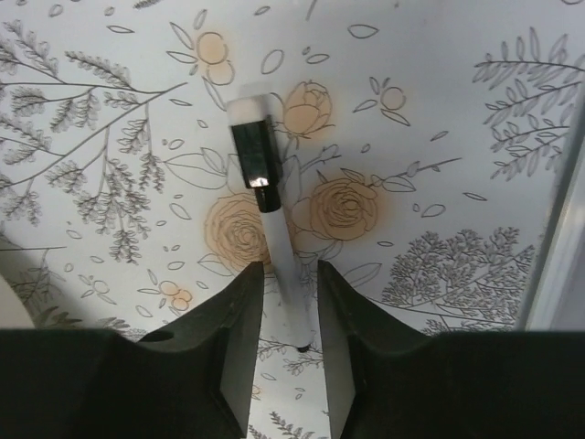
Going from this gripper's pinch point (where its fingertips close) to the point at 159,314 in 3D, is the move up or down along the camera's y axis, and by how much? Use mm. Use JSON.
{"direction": "down", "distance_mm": 26}

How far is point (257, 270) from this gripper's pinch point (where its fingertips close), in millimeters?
22

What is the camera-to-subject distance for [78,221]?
0.530 feet

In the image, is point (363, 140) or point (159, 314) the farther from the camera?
point (159, 314)

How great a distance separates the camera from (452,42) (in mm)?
111

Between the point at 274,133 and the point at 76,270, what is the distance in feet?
0.399

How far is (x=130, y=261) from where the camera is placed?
0.166 meters

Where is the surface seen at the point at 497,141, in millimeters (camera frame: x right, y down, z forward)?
(69, -28, 121)

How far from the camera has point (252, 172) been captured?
12.8 centimetres

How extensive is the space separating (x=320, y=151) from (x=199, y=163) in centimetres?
4.7

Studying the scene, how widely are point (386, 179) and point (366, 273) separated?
0.041 meters

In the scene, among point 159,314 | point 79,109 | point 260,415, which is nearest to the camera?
point 79,109

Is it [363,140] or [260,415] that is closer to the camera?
[363,140]

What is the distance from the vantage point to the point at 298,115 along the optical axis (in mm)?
127

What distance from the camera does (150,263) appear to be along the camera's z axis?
0.165 meters

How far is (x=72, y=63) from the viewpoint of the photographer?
0.131m

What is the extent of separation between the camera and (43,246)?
0.560 ft

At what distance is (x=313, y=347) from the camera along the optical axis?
6.76 inches

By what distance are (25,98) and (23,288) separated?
0.331ft

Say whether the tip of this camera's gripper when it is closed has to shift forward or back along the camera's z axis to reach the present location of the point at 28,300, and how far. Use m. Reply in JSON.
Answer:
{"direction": "forward", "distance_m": 0.039}

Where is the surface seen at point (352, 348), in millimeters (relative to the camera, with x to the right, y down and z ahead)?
(10, 22, 62)

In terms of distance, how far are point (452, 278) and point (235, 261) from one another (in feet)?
0.299

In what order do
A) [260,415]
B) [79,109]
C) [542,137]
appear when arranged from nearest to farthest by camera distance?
[542,137]
[79,109]
[260,415]

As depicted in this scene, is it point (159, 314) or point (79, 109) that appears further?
point (159, 314)

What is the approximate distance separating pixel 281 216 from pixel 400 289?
59 millimetres

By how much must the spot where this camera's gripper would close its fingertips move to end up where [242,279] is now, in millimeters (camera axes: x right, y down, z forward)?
(-15, -1, -30)

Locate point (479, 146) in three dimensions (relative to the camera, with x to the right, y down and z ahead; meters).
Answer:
(0.064, -0.026, 0.122)
